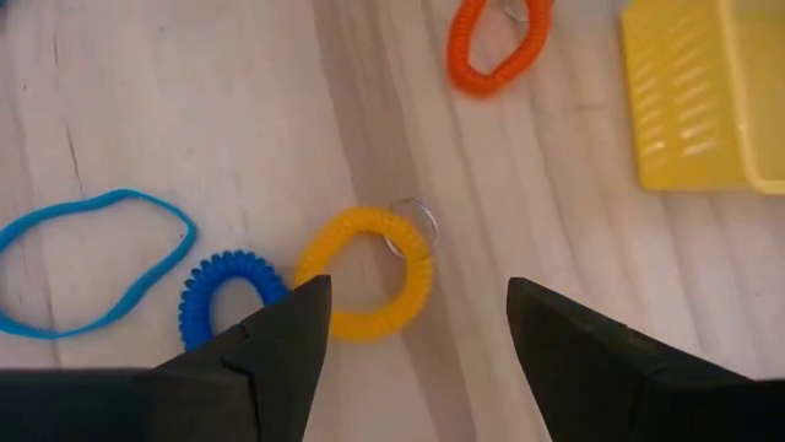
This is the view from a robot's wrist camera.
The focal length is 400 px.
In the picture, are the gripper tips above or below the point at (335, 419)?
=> above
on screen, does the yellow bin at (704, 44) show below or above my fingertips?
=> above
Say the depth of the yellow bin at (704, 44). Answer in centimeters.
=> 14.2
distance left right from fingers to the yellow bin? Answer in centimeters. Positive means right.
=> 10.3
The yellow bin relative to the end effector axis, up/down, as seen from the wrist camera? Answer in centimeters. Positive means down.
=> -6.6
